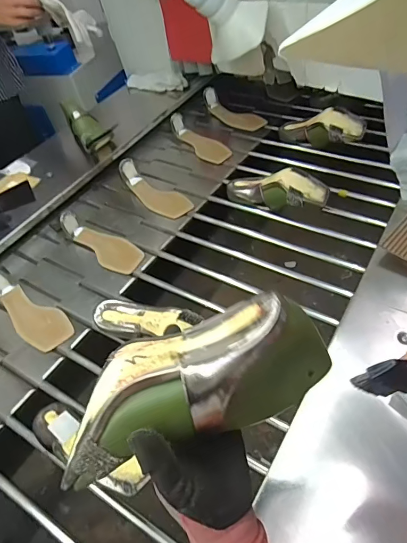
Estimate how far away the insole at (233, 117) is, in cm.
111.4
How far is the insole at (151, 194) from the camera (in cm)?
91.6
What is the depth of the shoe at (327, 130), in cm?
93.5
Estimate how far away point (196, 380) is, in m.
0.27
